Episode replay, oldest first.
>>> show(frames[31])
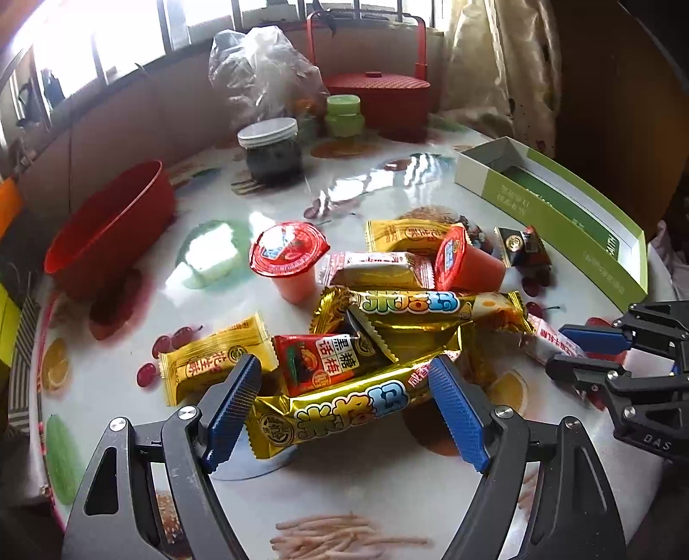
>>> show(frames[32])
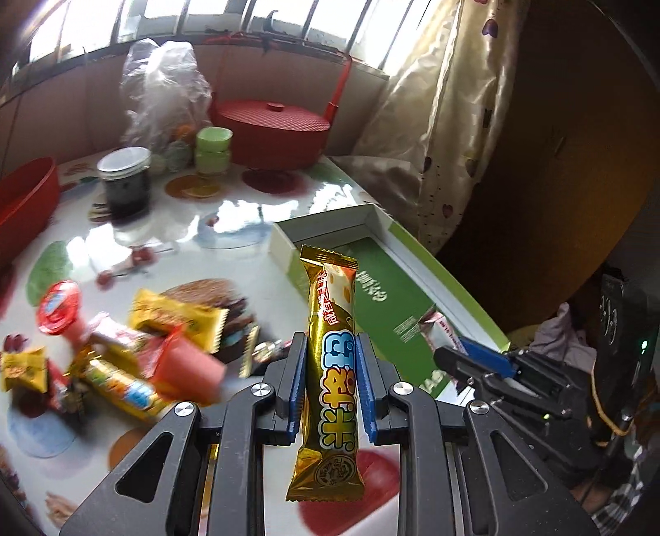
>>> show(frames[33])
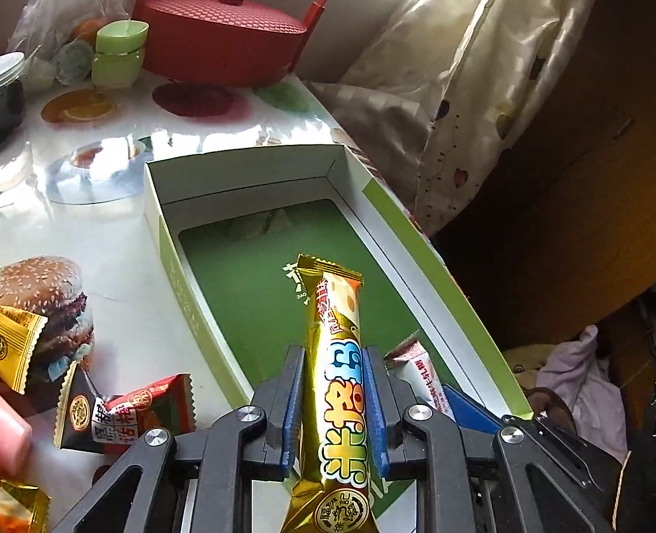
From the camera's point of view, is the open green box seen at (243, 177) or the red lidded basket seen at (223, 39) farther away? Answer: the red lidded basket
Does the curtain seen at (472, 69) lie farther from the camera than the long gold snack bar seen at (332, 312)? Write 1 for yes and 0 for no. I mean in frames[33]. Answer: 1
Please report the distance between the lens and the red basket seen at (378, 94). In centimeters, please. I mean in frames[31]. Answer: 32.7 centimeters
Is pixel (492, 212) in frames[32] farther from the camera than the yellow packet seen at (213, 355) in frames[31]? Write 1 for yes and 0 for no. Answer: 1
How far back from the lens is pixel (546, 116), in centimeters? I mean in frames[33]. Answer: 51.8 centimeters
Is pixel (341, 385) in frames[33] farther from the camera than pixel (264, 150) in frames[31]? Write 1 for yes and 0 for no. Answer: 0
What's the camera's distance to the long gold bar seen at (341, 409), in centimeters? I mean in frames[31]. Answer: 11.2 centimeters
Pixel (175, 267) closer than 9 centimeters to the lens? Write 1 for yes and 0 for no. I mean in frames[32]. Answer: 0
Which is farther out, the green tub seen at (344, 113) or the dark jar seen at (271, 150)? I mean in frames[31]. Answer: the green tub
